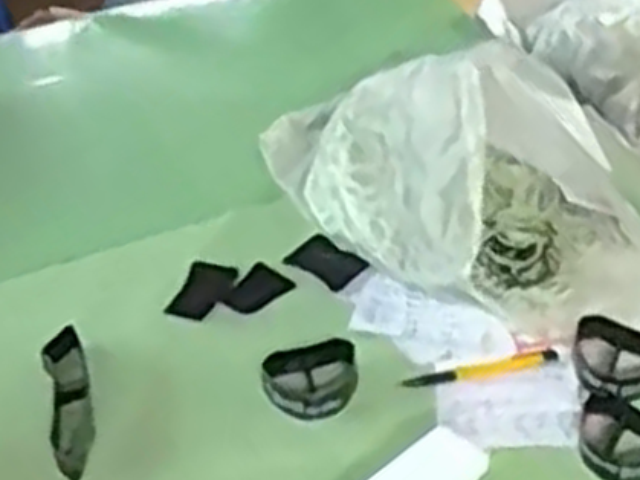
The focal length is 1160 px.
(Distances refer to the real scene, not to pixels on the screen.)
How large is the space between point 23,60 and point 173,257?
68.1 centimetres

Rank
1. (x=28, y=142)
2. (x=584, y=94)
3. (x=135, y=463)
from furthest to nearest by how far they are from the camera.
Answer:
(x=28, y=142)
(x=584, y=94)
(x=135, y=463)

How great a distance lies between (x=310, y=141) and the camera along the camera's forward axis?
1368 mm

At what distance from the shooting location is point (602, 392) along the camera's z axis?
1027mm

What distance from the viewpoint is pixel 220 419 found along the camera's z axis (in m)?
1.081

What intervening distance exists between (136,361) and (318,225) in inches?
9.20

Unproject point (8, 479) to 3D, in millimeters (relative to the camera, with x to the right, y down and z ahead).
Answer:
(-268, 204, 1041)

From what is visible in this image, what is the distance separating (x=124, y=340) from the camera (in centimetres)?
116.8

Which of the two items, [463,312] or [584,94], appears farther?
[584,94]

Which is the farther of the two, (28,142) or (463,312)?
(28,142)

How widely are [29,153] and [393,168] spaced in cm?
77.8

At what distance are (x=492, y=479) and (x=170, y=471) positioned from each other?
27.9cm

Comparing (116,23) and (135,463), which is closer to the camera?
(135,463)

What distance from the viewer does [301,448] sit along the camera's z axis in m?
1.037

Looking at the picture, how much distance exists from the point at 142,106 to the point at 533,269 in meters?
0.821

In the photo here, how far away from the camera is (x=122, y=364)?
114.6 cm

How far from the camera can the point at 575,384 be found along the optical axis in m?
1.043

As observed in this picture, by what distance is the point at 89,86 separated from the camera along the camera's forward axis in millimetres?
1776

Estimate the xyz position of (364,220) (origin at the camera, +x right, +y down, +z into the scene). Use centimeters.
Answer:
(4.6, -2.0, 119.0)

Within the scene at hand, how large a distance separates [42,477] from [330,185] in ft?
1.361

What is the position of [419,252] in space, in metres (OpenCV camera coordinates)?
(0.095, 0.012, 1.113)

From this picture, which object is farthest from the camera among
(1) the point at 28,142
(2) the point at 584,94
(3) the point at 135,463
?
(1) the point at 28,142

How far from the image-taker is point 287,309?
3.869 feet
